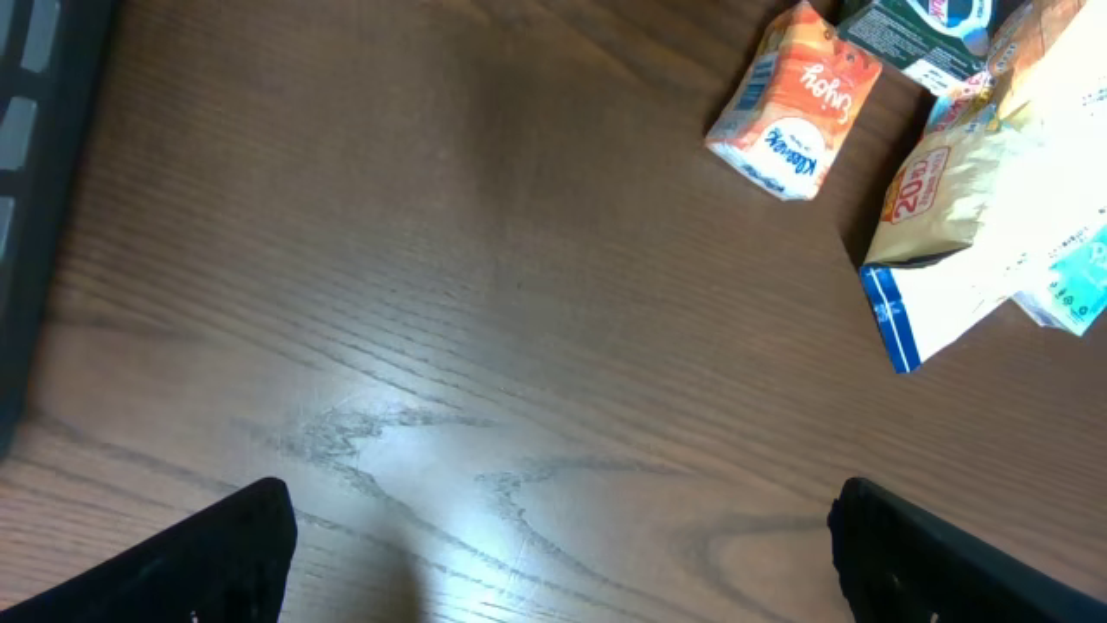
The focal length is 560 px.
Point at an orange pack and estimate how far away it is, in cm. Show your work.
Pixel: (779, 132)
Endpoints: (748, 74), (849, 131)
Size in the image = sqrt((849 - 748)^2 + (131 - 74)^2) = 116 px
Actual size ≈ 5.3 cm
Distance from the camera = focal length * actual size / size in the image = 560 * 5.3 / 116 = 25.6 cm
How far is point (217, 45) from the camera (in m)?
0.240
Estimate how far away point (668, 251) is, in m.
0.283
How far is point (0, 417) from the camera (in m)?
0.238
